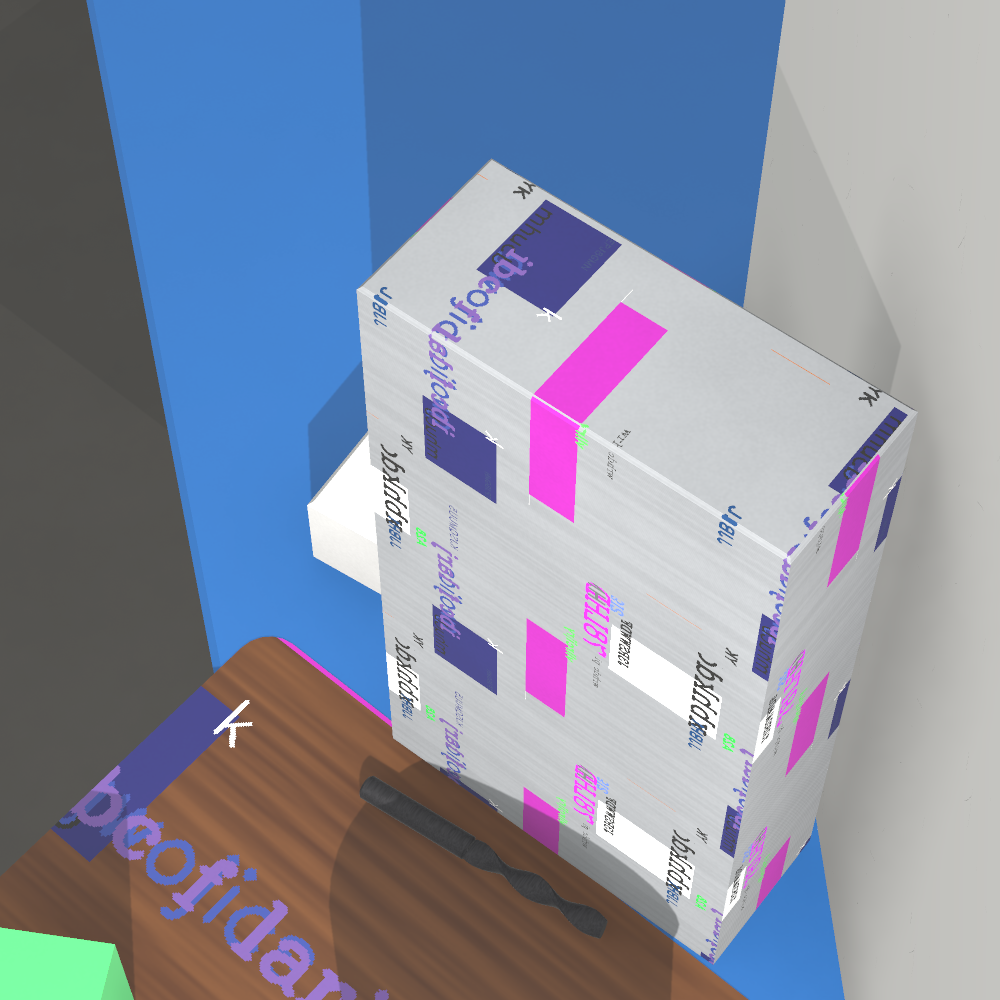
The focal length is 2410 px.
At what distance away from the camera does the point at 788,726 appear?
1.543 feet

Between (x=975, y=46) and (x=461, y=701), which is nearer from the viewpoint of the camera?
(x=975, y=46)

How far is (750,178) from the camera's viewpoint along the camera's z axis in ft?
2.21

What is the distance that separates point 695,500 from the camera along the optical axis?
1.332 feet

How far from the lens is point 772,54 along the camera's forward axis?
70.0cm

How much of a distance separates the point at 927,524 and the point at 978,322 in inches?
2.22

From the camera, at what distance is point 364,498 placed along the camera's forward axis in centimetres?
58.4

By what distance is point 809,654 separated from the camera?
1.478 feet

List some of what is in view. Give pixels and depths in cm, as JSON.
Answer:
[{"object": "box", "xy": [618, 547], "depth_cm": 43.5}]

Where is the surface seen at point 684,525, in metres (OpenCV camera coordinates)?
(0.032, 0.004, 0.414)

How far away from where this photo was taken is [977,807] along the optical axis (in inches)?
15.77

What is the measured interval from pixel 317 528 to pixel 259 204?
0.12 metres

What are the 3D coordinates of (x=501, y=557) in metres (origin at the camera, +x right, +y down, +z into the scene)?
(0.000, 0.011, 0.469)

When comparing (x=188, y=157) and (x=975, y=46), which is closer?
(x=975, y=46)

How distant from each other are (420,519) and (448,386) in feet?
0.17

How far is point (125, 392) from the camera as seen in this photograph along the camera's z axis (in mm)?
1493

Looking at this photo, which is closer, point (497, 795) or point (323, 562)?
point (497, 795)
